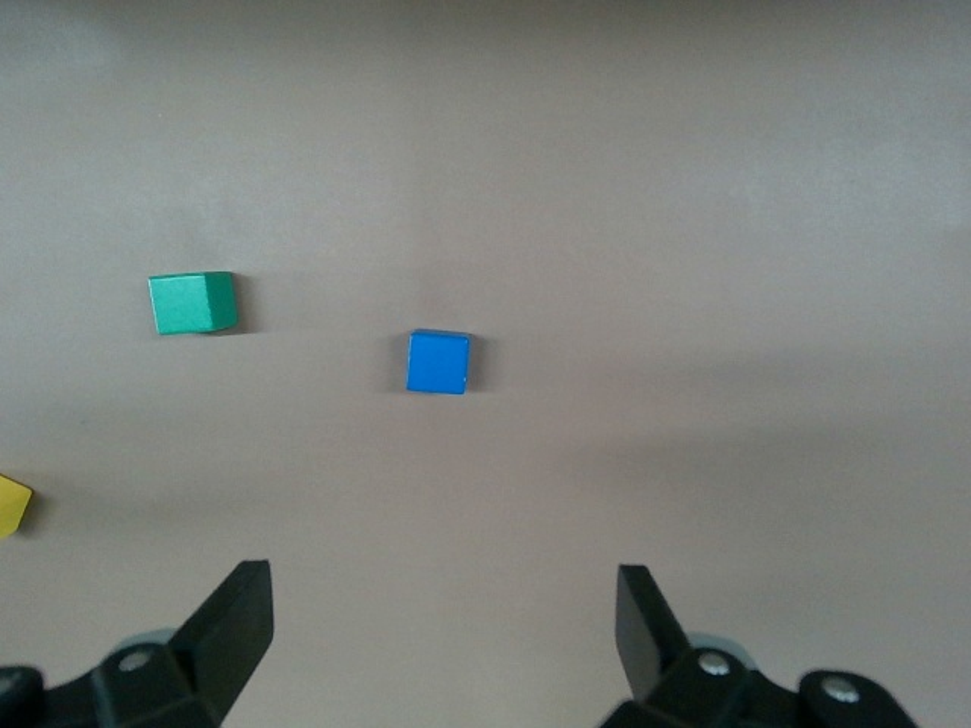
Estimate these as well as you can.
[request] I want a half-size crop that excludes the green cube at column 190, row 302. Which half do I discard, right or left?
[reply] left
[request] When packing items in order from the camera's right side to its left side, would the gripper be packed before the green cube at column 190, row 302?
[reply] yes
